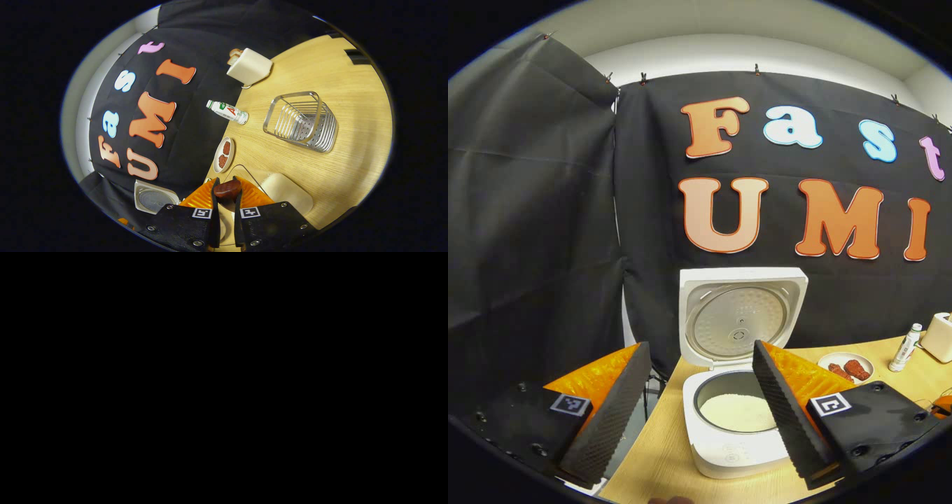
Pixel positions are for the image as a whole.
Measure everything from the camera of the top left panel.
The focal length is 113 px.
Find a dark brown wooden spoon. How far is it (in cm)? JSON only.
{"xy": [227, 190], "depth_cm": 9.4}
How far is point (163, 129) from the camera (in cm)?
69.9
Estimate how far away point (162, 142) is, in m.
0.711
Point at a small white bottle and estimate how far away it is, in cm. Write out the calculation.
Pixel: (227, 111)
Edge pixels: (207, 102), (247, 120)
Span in the image = √((247 - 207)² + (120 - 102)²) = 44 px
Actual span ≈ 18.3 cm
Distance = focal length × actual span / span in the image = 113 × 18.3 / 44 = 47.0 cm
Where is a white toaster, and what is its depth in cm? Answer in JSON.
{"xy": [249, 66], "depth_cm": 37.0}
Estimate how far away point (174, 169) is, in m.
0.769
